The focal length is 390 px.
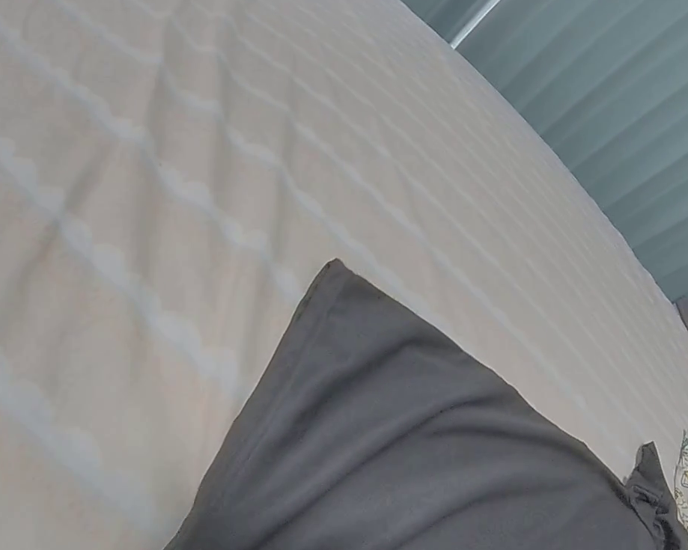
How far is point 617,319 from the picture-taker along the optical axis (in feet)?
1.995

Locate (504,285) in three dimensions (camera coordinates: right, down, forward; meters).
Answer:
(0.174, 0.006, 0.406)

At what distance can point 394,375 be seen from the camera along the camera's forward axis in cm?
23.2

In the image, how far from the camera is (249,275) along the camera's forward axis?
237mm

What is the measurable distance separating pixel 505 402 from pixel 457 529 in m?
0.119

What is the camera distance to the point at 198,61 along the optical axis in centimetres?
34.7

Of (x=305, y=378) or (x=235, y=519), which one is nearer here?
(x=235, y=519)

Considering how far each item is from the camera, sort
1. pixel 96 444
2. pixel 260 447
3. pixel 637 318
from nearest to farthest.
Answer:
pixel 96 444 → pixel 260 447 → pixel 637 318

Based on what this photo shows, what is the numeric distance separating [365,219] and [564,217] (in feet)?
1.927

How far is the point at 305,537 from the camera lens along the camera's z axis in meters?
0.152

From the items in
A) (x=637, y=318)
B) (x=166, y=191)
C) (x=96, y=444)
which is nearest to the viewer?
(x=96, y=444)

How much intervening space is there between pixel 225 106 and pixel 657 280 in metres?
1.799

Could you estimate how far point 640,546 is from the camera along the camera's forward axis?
27.4 centimetres

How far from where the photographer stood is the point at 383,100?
1.690ft

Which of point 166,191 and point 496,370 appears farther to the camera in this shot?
point 496,370

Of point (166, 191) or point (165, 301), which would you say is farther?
point (166, 191)

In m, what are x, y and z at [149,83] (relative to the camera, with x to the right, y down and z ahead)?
(-0.153, -0.157, 0.295)

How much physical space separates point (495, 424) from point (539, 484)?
0.069 m

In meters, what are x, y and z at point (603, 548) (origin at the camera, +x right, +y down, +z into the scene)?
(0.240, 0.242, 0.247)

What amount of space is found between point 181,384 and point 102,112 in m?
0.205

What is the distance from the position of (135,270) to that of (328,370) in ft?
0.384

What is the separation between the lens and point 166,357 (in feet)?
0.599

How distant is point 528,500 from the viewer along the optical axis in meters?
0.236
